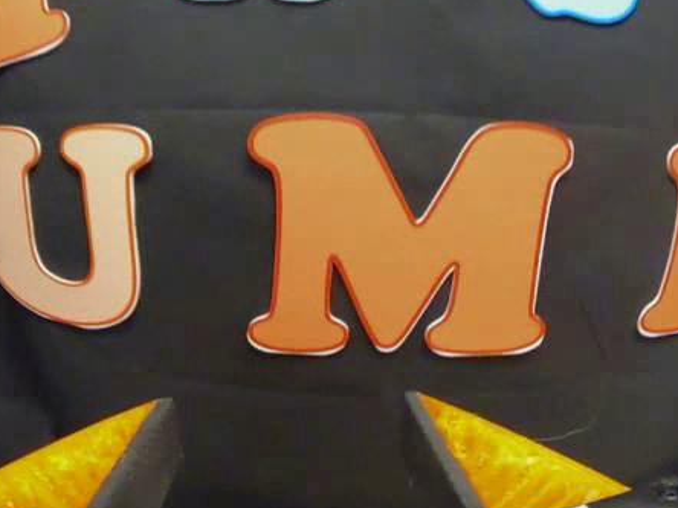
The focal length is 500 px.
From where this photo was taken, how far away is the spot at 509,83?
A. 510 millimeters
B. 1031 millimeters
A
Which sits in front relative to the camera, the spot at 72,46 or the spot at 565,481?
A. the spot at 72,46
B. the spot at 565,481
B
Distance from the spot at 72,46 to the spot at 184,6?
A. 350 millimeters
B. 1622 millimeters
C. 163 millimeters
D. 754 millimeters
C
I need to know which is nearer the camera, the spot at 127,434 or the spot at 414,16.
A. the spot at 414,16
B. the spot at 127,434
B
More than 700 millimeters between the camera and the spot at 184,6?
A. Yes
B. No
B
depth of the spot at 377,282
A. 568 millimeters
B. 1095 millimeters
A
